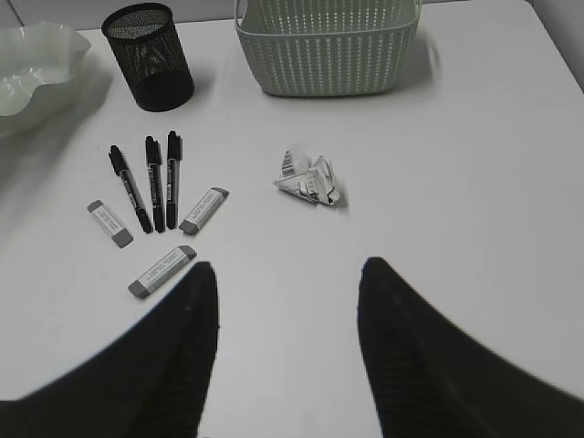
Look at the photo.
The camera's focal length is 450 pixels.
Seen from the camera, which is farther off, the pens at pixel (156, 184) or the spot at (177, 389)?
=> The more distant is the pens at pixel (156, 184).
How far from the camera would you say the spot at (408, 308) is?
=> Its depth is about 9.1 cm.
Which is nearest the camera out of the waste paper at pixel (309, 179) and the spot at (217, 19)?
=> The waste paper at pixel (309, 179) is the nearer one.
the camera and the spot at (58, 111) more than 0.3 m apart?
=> Yes.
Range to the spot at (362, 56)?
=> 47.1 cm.
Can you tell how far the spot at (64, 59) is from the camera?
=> Roughly 61.7 cm.
